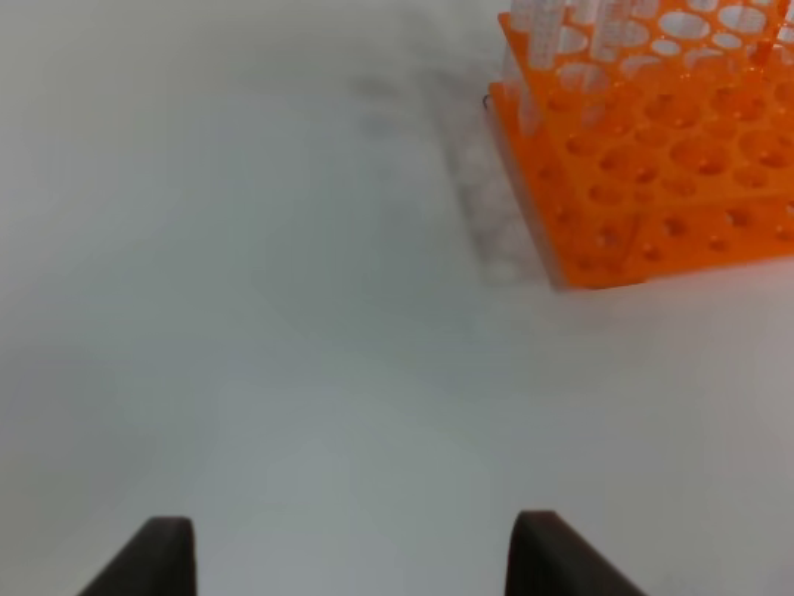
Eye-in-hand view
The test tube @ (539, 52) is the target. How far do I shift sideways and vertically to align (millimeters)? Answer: 102 right and 41 up
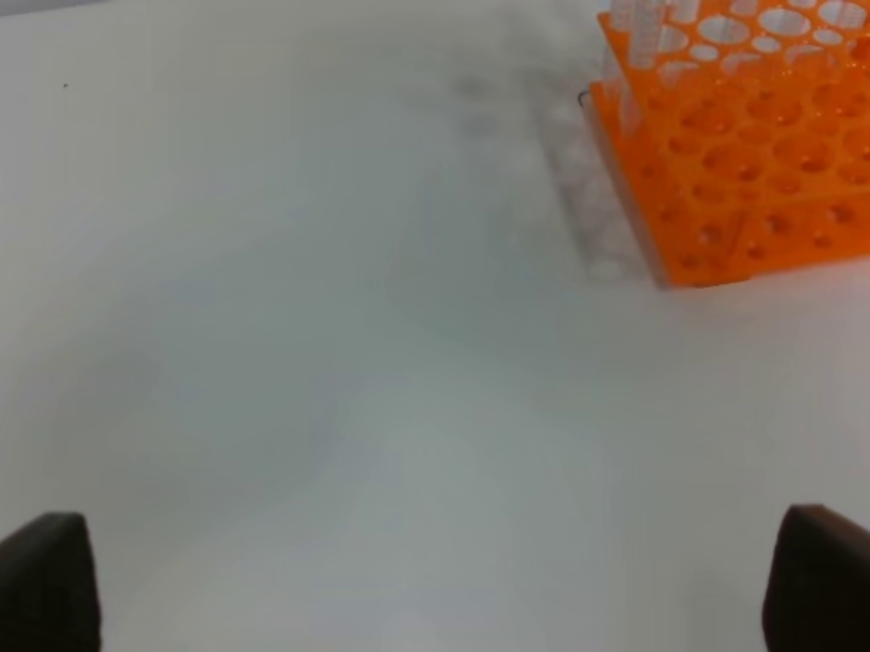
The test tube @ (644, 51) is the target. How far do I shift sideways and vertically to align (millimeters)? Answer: 114 right and 41 up
